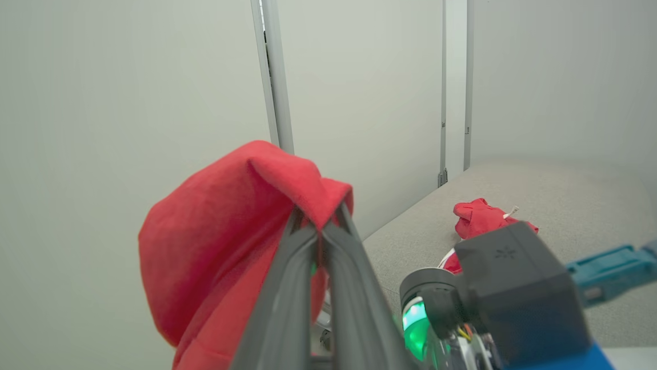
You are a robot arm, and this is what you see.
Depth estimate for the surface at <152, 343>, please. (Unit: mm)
585 mm.

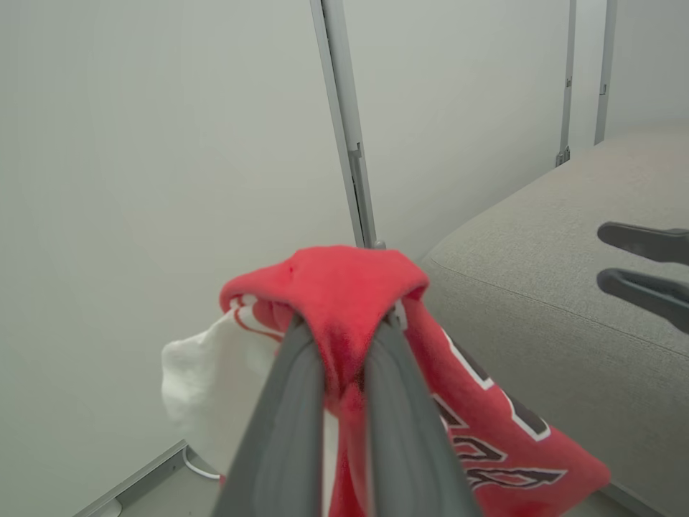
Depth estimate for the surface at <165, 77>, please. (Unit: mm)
518 mm.

